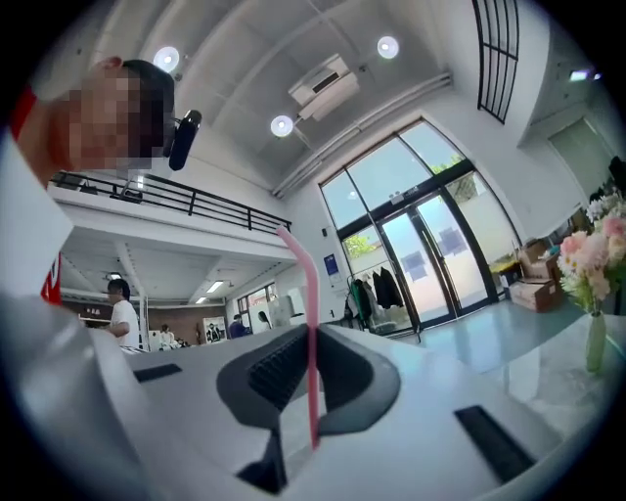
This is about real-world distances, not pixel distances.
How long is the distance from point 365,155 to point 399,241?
2.511 meters

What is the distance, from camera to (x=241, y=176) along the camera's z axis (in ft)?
11.918

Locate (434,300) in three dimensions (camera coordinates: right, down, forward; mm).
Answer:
(2283, 941, 2263)

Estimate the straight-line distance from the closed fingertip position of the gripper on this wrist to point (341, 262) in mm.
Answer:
3124

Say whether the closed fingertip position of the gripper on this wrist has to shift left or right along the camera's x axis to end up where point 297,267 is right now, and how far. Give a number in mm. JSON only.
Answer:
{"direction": "left", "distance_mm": 428}

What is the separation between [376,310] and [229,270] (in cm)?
360.8

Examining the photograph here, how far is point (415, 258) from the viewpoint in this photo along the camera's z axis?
2.582m

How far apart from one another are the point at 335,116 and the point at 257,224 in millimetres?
3773

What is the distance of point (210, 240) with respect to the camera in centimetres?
218.2

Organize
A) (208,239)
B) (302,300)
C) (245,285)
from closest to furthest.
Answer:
(208,239) < (302,300) < (245,285)

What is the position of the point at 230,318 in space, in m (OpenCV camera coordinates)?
(-3.769, 3.032, 5.803)

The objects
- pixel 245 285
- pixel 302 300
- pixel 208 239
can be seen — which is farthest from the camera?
pixel 245 285

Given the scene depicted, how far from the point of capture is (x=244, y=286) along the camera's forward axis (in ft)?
17.568

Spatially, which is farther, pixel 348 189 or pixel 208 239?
pixel 348 189

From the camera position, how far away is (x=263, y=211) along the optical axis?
361.8cm

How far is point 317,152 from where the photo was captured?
3464 millimetres

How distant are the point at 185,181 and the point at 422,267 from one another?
16.618ft

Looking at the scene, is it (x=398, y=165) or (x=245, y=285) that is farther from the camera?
(x=245, y=285)

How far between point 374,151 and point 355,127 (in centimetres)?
79.1

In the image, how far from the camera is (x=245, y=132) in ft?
10.717

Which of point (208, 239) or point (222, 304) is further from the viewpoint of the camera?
point (222, 304)

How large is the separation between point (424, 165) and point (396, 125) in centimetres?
134.7

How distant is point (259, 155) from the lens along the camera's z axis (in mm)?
3978

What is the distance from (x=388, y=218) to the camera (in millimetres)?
2968

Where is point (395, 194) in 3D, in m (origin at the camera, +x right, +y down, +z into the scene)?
(1.765, -1.235, 2.848)

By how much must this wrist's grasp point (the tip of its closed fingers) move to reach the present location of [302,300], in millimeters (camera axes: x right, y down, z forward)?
(-259, 1110, 3242)

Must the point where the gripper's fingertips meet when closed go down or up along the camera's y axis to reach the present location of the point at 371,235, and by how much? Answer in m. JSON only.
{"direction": "up", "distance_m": 0.406}
